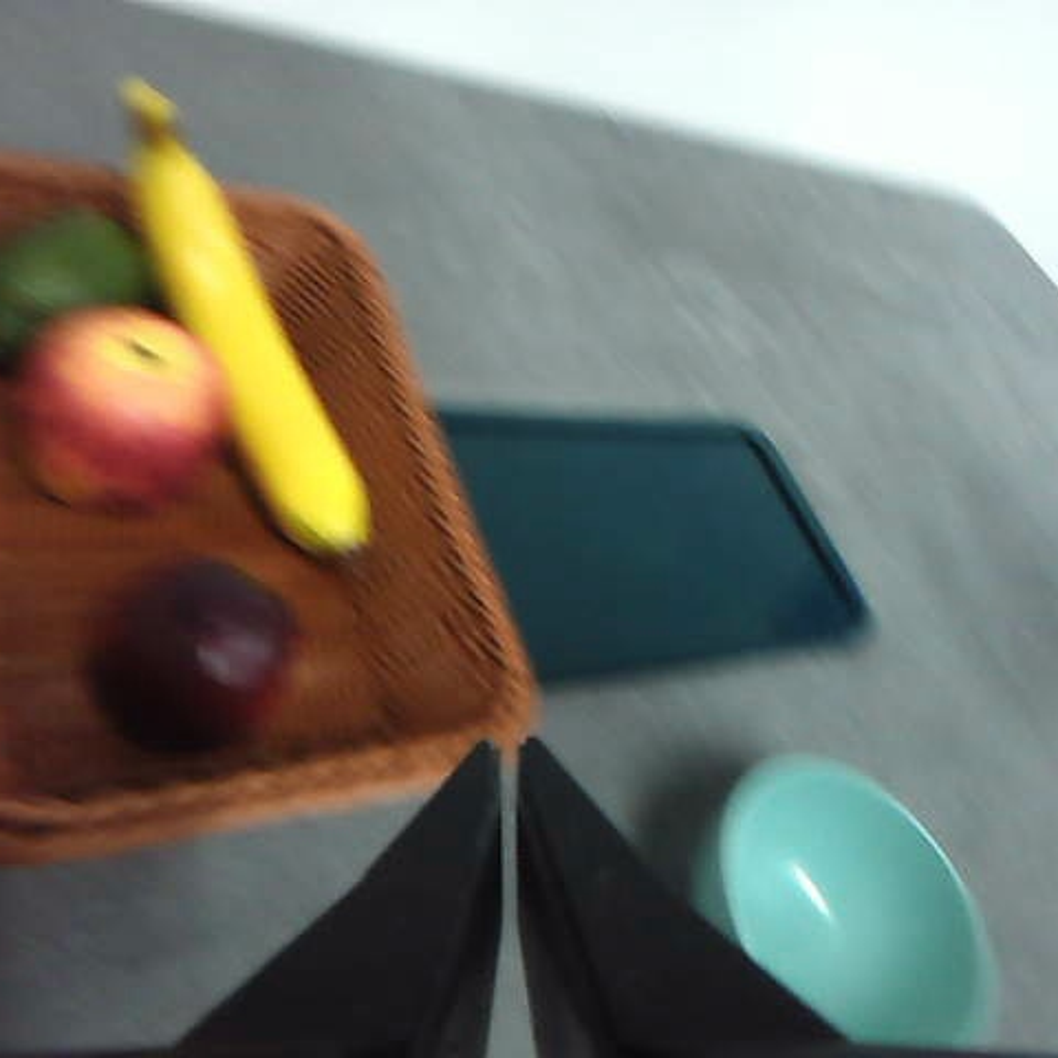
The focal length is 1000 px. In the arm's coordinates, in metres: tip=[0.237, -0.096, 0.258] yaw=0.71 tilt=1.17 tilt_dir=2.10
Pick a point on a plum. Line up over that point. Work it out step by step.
Plum: at (197, 653)
Spot straight below the gripper: below the image
Error right in the image: about -0.036 m
Error up in the image: about 0.122 m
Image right, in the arm's axes = (cos(yaw), sin(yaw)) = (cos(0.71), sin(0.71)) = (0.758, 0.652)
Image up, in the arm's axes = (-sin(yaw), cos(yaw)) = (-0.652, 0.758)
Move = error right * image right + error up * image up = -0.036 * (0.758, 0.652) + 0.122 * (-0.652, 0.758) = (-0.107, 0.069) m
Goal = tip + move = (0.237, -0.096) + (-0.107, 0.069) = (0.130, -0.027) m
Distance to move = sqrt((-0.107)^2 + 0.069^2) = 0.127 m
Already lined up (within 0.02 m)? 0.127 >= 0.02, so no
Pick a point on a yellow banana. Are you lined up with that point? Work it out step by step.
Yellow banana: at (241, 329)
Spot straight below the gripper: below the image
Error right in the image: about -0.052 m
Error up in the image: about 0.280 m
Image right, in the arm's axes = (cos(yaw), sin(yaw)) = (cos(0.71), sin(0.71)) = (0.758, 0.652)
Image up, in the arm's axes = (-sin(yaw), cos(yaw)) = (-0.652, 0.758)
Move = error right * image right + error up * image up = -0.052 * (0.758, 0.652) + 0.280 * (-0.652, 0.758) = (-0.222, 0.178) m
Goal = tip + move = (0.237, -0.096) + (-0.222, 0.178) = (0.015, 0.082) m
Distance to move = sqrt((-0.222)^2 + 0.178^2) = 0.285 m
Lined up (within 0.02 m)? 0.285 >= 0.02, so no
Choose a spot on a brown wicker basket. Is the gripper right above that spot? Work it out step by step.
Brown wicker basket: at (450, 662)
Spot straight below the gripper: below the image
Error right in the image: about 0.053 m
Error up in the image: about 0.161 m
Image right, in the arm's axes = (cos(yaw), sin(yaw)) = (cos(0.71), sin(0.71)) = (0.758, 0.652)
Image up, in the arm's axes = (-sin(yaw), cos(yaw)) = (-0.652, 0.758)
Move = error right * image right + error up * image up = 0.053 * (0.758, 0.652) + 0.161 * (-0.652, 0.758) = (-0.065, 0.157) m
Goal = tip + move = (0.237, -0.096) + (-0.065, 0.157) = (0.172, 0.061) m
Distance to move = sqrt((-0.065)^2 + 0.157^2) = 0.170 m
Lined up (within 0.02 m)? 0.170 >= 0.02, so no
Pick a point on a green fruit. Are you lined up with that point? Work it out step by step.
Green fruit: at (56, 267)
Spot straight below the gripper: below the image
Error right in the image: about -0.122 m
Error up in the image: about 0.272 m
Image right, in the arm's axes = (cos(yaw), sin(yaw)) = (cos(0.71), sin(0.71)) = (0.758, 0.652)
Image up, in the arm's axes = (-sin(yaw), cos(yaw)) = (-0.652, 0.758)
Move = error right * image right + error up * image up = -0.122 * (0.758, 0.652) + 0.272 * (-0.652, 0.758) = (-0.270, 0.127) m
Goal = tip + move = (0.237, -0.096) + (-0.270, 0.127) = (-0.033, 0.031) m
Distance to move = sqrt((-0.270)^2 + 0.127^2) = 0.298 m
Lined up (within 0.02 m)? 0.298 >= 0.02, so no
